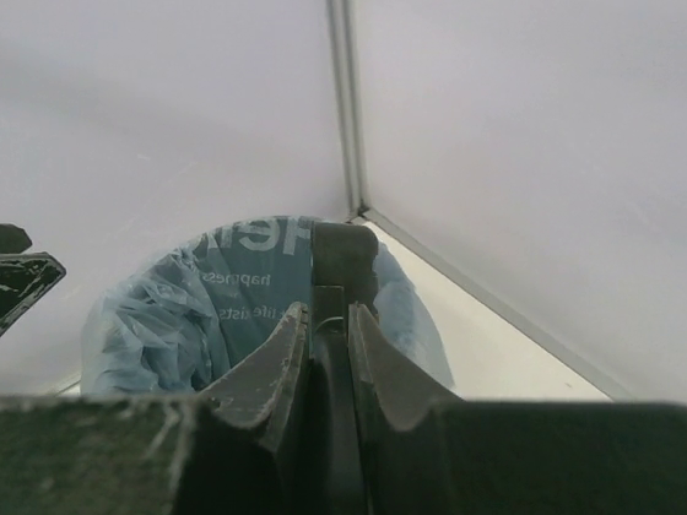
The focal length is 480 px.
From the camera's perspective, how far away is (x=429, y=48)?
588 mm

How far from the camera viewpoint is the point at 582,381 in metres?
0.593

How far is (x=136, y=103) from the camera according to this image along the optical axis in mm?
585

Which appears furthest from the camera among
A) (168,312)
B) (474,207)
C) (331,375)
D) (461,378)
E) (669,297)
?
(474,207)

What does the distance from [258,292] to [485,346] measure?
13.19 inches

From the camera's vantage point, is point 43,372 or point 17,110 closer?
point 17,110

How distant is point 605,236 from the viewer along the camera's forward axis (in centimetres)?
51.2

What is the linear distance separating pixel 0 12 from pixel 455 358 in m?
0.637

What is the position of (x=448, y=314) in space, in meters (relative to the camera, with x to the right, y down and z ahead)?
(0.150, 0.082, 0.688)

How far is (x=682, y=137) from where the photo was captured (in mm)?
406

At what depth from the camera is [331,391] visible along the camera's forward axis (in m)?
0.105

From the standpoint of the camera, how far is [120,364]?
1.121 ft

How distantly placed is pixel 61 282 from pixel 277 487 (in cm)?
69.3

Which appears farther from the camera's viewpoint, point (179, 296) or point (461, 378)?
point (461, 378)

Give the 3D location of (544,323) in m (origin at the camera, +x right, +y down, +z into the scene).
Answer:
(0.274, 0.090, 0.656)

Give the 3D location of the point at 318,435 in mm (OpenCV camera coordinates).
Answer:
(-5, 36, 95)

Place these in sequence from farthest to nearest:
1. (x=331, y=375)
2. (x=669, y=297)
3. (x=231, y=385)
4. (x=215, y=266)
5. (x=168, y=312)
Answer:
(x=669, y=297) → (x=215, y=266) → (x=168, y=312) → (x=331, y=375) → (x=231, y=385)

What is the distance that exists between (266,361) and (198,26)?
596 millimetres

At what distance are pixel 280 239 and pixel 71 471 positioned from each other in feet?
1.391

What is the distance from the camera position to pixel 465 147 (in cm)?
62.1

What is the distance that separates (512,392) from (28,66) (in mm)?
663

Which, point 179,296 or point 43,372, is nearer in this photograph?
point 179,296

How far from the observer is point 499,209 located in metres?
0.625
